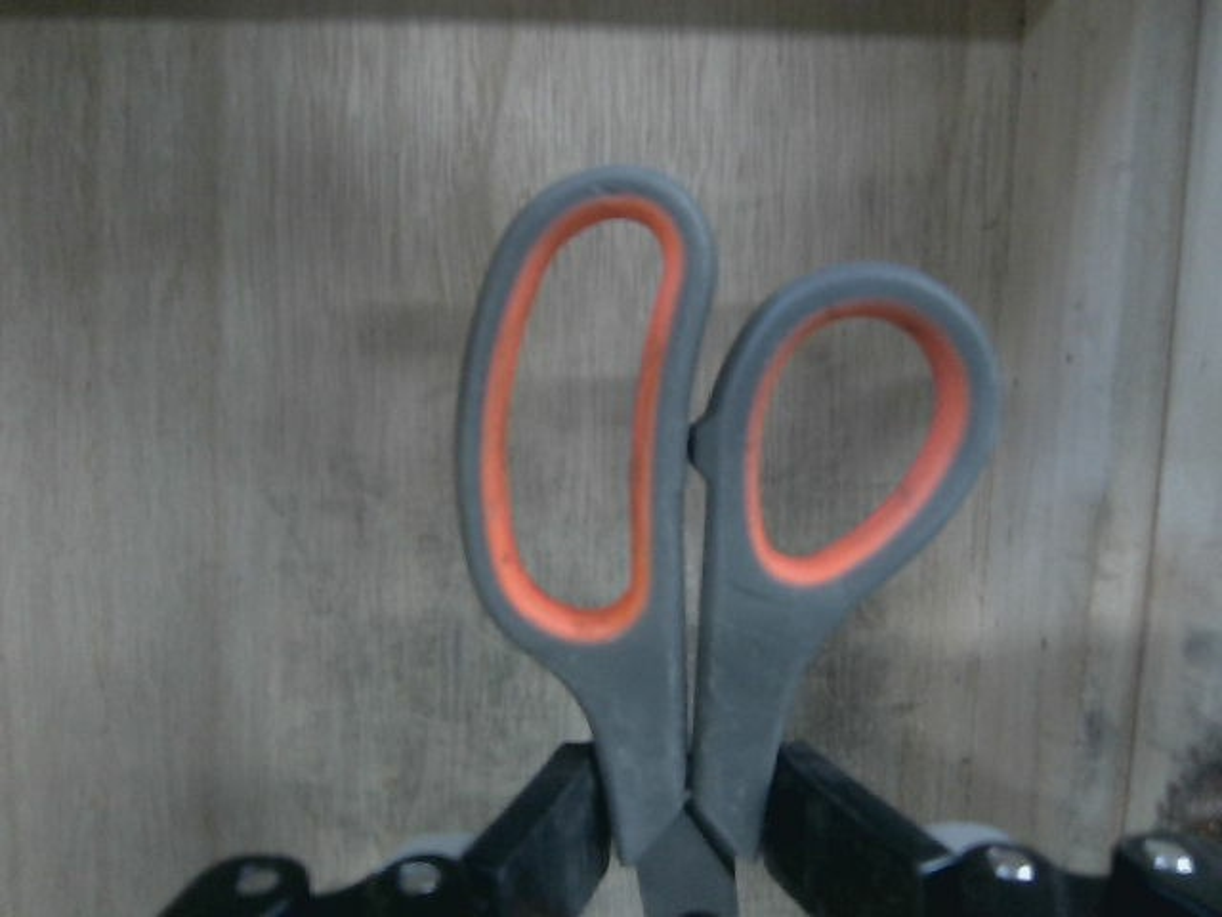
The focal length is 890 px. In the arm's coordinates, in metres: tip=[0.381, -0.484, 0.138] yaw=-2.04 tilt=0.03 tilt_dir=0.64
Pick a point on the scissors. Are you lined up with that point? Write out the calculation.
Scissors: at (640, 690)
Where the gripper would land: (681, 780)
Offset right in the picture ≈ -0.008 m
Offset up in the picture ≈ 0.026 m
Picture right, in the arm's axes = (cos(yaw), sin(yaw)) = (cos(-2.04), sin(-2.04)) = (-0.452, -0.892)
Picture up, in the arm's axes = (-sin(yaw), cos(yaw)) = (0.892, -0.452)
Move = offset right * picture right + offset up * picture up = -0.008 * (-0.452, -0.892) + 0.026 * (0.892, -0.452) = (0.027, -0.005) m
Target = tip + move = (0.381, -0.484) + (0.027, -0.005) = (0.408, -0.489) m
Distance to move = sqrt(0.027^2 + (-0.005)^2) = 0.027 m
Lined up (within 0.02 m)? 0.027 >= 0.02, so no
